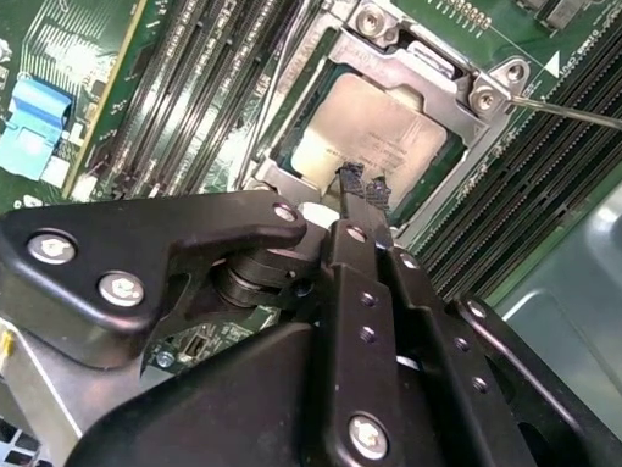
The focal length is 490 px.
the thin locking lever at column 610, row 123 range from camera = 11.9 centimetres
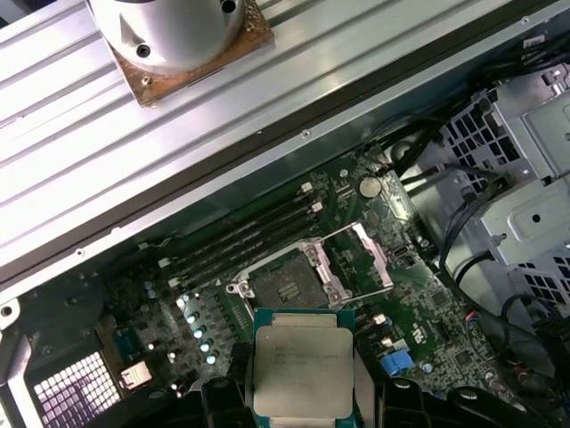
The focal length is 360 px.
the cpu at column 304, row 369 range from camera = 15.0 centimetres
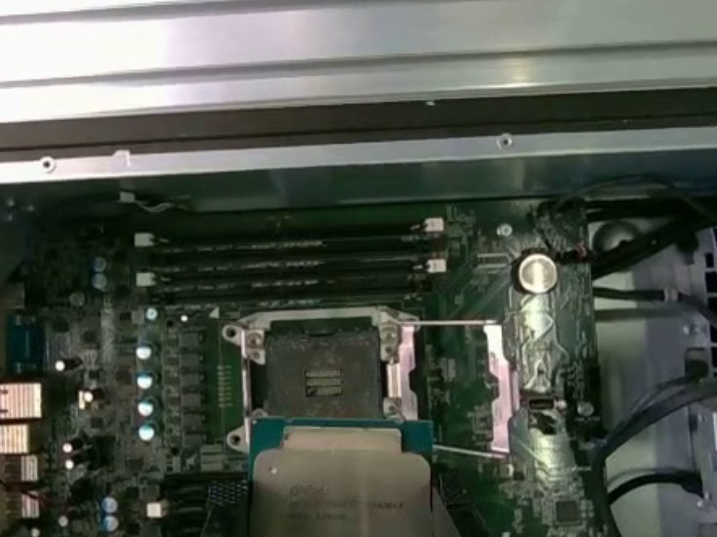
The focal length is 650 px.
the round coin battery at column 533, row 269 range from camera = 34.2 centimetres
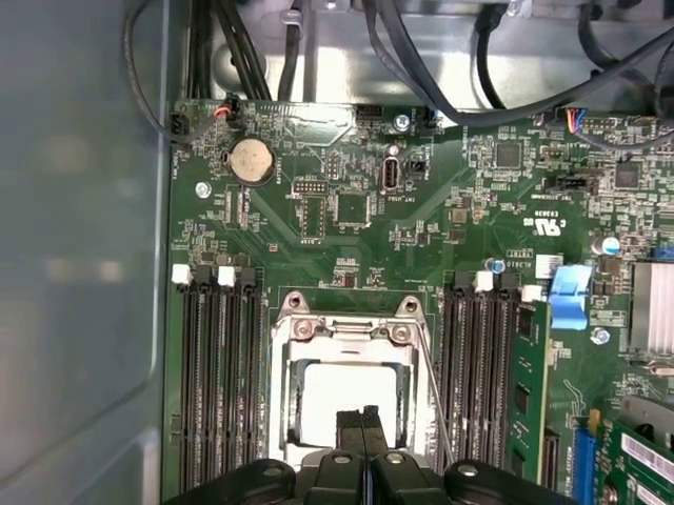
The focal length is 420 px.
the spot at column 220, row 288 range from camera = 19.6 centimetres
